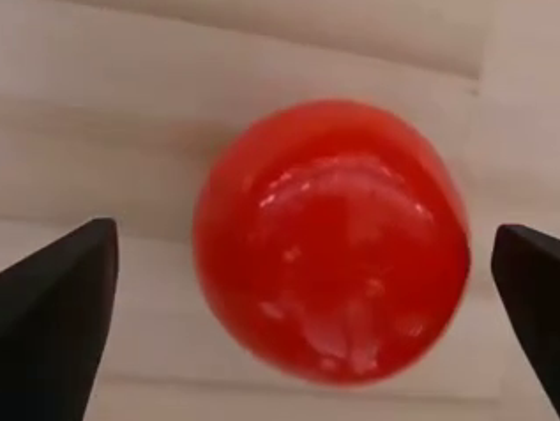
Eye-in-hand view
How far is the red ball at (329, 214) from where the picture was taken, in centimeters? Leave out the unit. 9.9
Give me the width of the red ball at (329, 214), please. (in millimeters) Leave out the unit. 51
